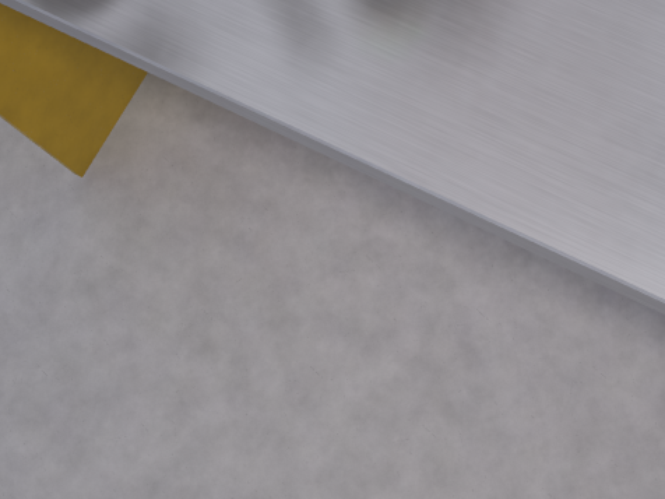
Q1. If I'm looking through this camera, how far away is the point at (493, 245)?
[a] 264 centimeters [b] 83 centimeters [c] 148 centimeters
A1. [c] 148 centimeters

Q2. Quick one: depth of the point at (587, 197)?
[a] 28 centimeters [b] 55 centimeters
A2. [b] 55 centimeters

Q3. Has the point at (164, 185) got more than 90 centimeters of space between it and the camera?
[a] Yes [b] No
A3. [a] Yes

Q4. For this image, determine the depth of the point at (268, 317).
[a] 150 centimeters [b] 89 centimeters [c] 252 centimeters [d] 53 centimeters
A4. [a] 150 centimeters

